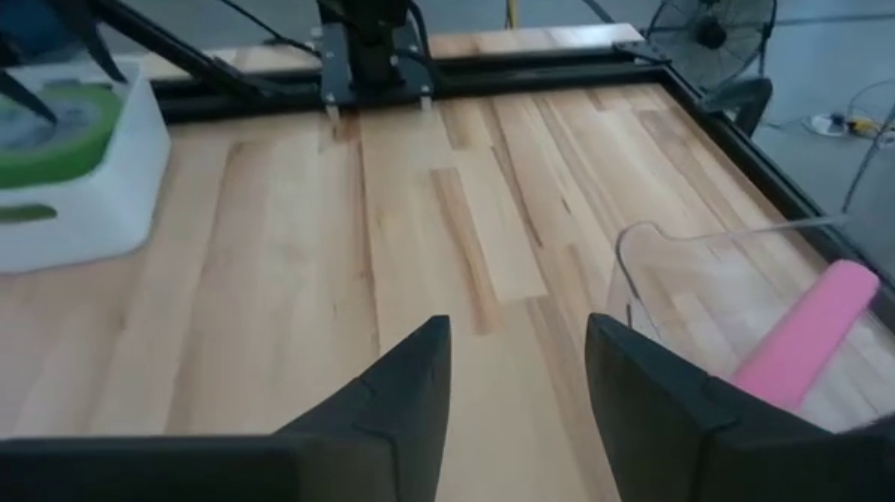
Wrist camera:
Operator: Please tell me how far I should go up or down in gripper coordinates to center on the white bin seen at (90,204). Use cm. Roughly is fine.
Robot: down: 4 cm
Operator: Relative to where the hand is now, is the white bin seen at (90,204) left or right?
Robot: left
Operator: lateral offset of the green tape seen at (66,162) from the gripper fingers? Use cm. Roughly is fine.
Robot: left: 33 cm
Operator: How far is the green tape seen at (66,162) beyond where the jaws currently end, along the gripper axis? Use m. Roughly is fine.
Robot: 0.28 m
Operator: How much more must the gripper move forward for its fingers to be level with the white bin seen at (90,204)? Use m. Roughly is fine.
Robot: 0.25 m
